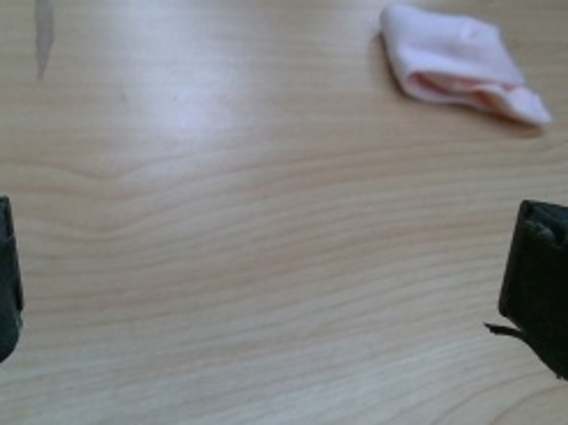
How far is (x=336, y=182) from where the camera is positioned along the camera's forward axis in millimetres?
208

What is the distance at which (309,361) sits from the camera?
14.8 cm

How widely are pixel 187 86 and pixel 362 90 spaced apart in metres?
0.092

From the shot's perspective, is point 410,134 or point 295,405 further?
point 410,134

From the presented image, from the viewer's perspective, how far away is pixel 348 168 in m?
0.216

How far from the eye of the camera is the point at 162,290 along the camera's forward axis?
15.0 centimetres

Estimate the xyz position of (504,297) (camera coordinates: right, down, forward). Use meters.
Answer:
(0.040, 0.016, 0.098)

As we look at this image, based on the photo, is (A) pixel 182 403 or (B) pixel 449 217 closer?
(A) pixel 182 403

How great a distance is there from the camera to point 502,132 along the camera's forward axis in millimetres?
268

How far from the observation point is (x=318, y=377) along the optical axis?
0.145 meters

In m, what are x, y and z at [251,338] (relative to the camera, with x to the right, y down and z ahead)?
(-0.010, 0.037, 0.148)

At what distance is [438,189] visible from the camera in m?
0.221

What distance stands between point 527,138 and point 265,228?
0.161 meters

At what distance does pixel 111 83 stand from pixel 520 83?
0.207 m

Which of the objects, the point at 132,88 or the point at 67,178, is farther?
the point at 132,88

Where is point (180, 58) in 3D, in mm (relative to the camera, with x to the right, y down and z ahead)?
(-52, -77, 245)

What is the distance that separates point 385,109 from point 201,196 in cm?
11.8

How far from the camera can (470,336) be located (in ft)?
0.561

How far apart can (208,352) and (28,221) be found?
2.87 inches

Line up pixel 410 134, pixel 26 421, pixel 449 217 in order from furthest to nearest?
pixel 410 134 > pixel 449 217 > pixel 26 421

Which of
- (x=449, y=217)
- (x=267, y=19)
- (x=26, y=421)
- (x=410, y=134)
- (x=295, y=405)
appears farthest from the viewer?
(x=267, y=19)

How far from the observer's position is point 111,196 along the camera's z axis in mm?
171

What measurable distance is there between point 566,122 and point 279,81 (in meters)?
0.158
